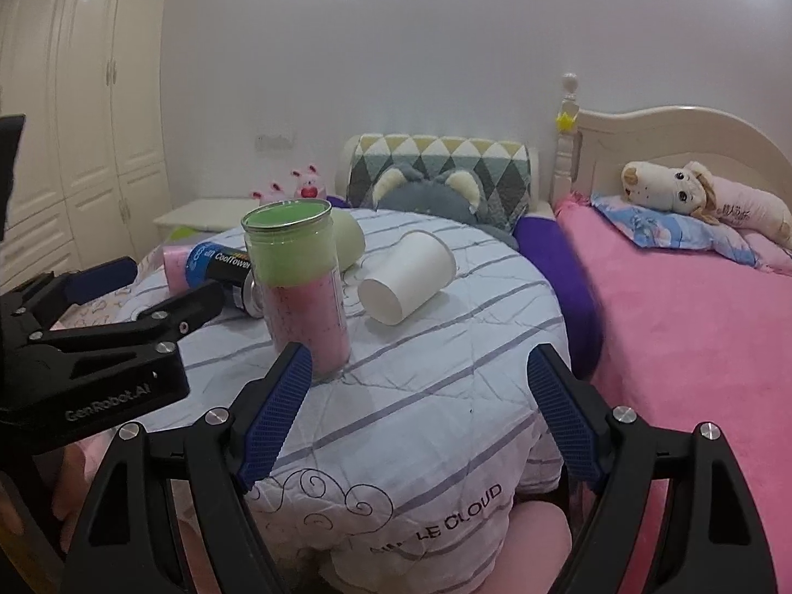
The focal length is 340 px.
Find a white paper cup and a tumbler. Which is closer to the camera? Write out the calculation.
White paper cup: at (408, 277), depth ≈ 30.9 cm
Tumbler: at (301, 296), depth ≈ 22.4 cm
Comparison: 22.4 < 30.9
Closer to the camera: tumbler
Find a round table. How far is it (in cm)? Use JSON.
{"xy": [435, 378], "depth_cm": 25.5}
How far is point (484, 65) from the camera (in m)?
1.118
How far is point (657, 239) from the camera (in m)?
0.826
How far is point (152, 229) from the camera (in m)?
1.616
